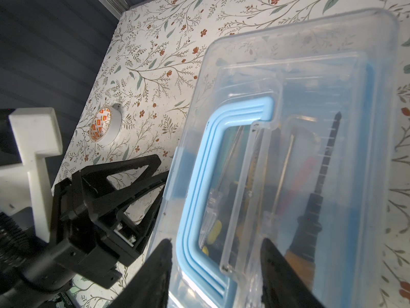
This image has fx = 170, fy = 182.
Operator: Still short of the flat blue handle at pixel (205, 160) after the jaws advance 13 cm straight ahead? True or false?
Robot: false
